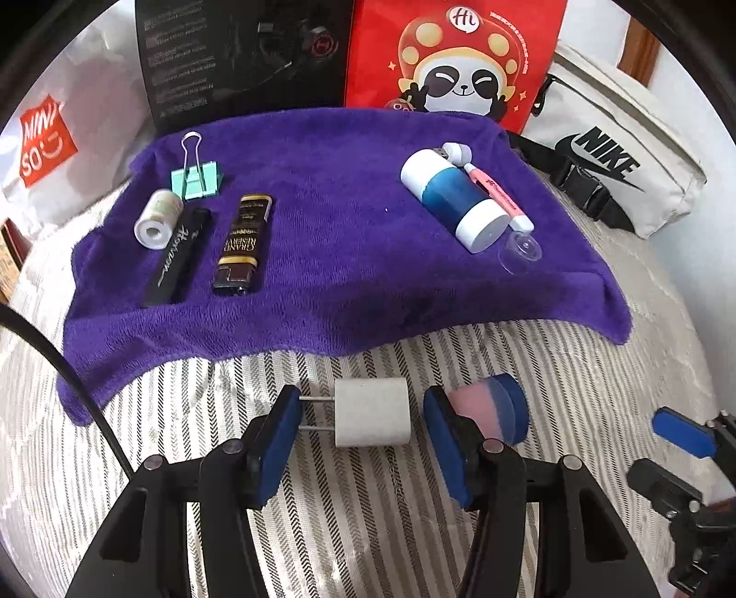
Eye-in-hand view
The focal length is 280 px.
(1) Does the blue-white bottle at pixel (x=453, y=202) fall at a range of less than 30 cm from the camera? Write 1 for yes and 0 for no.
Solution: 1
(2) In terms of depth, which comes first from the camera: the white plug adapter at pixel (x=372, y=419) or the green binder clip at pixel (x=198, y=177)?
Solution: The white plug adapter.
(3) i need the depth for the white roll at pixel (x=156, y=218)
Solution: About 13.3 cm.
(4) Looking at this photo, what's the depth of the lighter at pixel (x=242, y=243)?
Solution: About 14.5 cm.
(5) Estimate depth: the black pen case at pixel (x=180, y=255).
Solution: About 13.8 cm.
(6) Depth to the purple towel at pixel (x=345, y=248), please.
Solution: About 16.2 cm.
